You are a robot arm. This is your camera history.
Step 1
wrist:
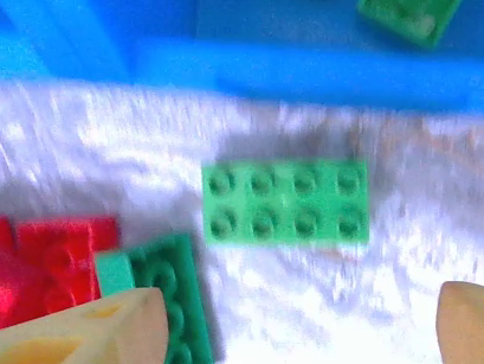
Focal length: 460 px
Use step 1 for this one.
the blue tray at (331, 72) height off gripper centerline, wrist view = up 2.9 centimeters
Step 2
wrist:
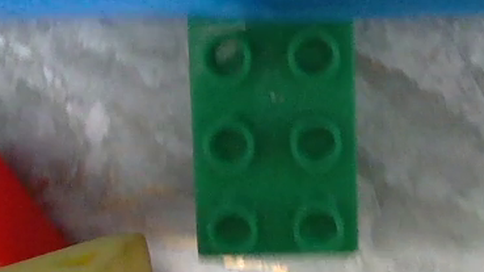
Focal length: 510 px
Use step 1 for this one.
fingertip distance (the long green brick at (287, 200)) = 8.2 centimeters
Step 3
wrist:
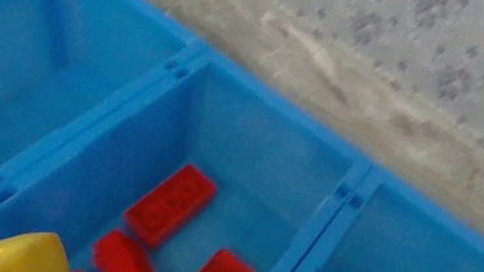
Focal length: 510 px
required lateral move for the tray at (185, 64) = left
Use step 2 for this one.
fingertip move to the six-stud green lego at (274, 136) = left 0.9 centimeters, up 1.8 centimeters, forward 1.2 centimeters
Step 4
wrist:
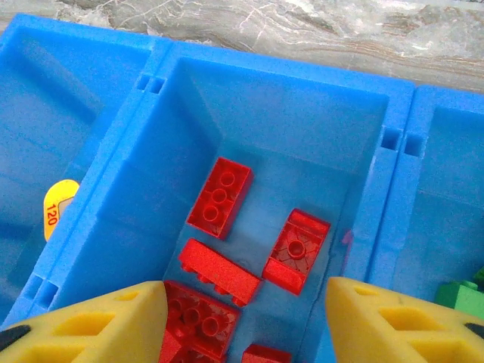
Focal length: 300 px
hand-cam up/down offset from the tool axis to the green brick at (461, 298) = down 7.7 centimeters
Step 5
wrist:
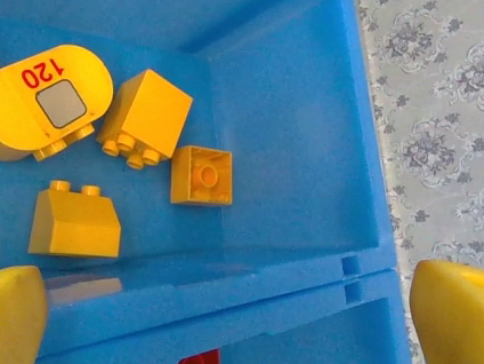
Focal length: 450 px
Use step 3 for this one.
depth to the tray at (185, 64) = 37.6 centimeters
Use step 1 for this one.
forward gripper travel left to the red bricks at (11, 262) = 6.4 centimeters
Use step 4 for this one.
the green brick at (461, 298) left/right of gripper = right
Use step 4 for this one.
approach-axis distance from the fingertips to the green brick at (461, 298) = 6.9 centimeters
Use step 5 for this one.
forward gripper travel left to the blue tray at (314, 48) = 16.6 centimeters
